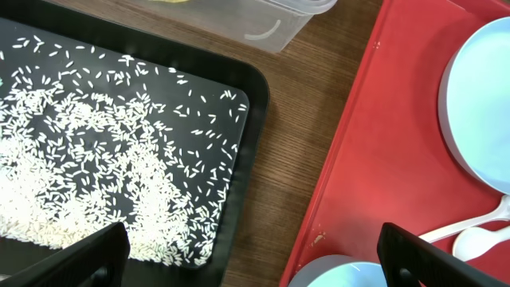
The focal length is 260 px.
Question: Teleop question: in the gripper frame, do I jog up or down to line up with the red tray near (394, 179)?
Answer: down

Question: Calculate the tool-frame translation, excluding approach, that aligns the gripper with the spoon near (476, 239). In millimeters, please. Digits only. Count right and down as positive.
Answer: (+225, +129)

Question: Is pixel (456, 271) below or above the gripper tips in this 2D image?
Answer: below

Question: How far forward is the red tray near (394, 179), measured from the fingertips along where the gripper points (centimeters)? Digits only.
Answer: 14

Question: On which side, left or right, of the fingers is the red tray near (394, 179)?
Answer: right

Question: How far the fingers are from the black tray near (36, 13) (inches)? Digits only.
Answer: 9

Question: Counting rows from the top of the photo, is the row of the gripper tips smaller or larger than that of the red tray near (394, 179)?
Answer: larger

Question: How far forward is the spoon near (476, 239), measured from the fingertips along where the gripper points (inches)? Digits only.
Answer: 5

